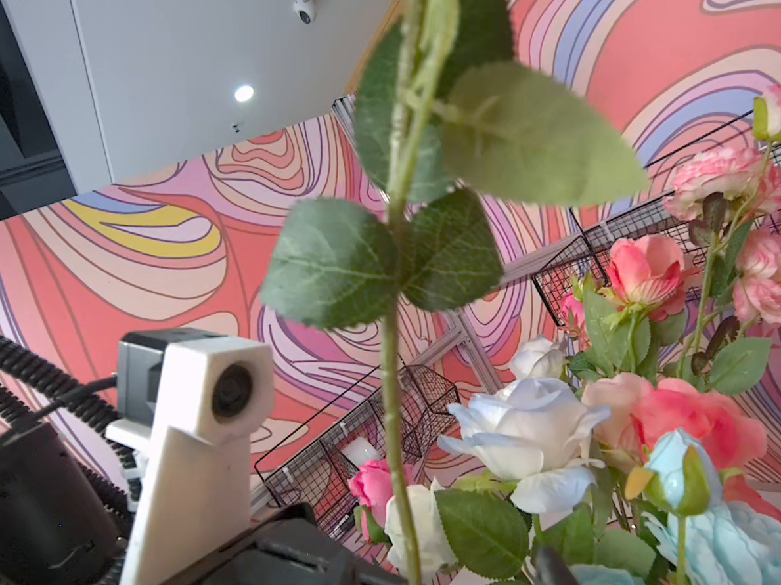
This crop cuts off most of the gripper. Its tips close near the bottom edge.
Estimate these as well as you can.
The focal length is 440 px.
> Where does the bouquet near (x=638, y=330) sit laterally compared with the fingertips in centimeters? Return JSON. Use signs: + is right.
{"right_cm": 19.1}
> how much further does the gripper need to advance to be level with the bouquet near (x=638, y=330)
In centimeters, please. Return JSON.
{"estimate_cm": 29.8}
